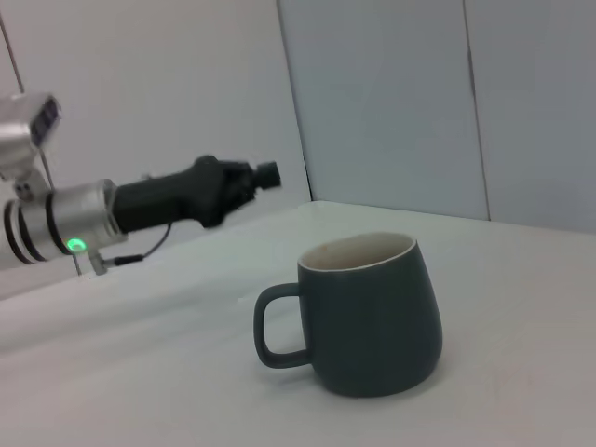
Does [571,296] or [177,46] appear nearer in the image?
[571,296]

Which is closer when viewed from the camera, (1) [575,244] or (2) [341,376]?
(2) [341,376]

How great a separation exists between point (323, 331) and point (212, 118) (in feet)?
1.932

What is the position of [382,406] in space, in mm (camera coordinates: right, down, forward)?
(48, 112, 351)

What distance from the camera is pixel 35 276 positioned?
0.795m

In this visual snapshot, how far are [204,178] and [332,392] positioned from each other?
220mm

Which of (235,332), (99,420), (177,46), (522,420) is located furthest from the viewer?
(177,46)

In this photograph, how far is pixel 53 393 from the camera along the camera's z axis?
46.1cm

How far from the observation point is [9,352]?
22.60 inches

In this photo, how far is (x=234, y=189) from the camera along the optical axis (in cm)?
50.5

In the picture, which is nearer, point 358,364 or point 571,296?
point 358,364

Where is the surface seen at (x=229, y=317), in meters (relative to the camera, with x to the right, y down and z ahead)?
(-0.073, 0.090, 0.550)

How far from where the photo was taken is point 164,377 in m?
0.449

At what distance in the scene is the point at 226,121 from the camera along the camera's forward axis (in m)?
0.903

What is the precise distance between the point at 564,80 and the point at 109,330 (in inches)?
20.15

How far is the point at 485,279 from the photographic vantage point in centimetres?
51.8

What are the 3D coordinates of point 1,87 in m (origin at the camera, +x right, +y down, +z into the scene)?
(-0.392, -0.178, 0.736)

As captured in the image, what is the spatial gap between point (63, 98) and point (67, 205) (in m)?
0.353

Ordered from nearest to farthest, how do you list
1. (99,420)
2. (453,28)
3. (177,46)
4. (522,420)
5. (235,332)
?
(522,420), (99,420), (235,332), (453,28), (177,46)

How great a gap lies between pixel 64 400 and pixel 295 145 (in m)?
0.622

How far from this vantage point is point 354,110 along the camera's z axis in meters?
0.830

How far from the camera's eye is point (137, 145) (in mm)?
835

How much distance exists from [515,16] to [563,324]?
32.2 cm
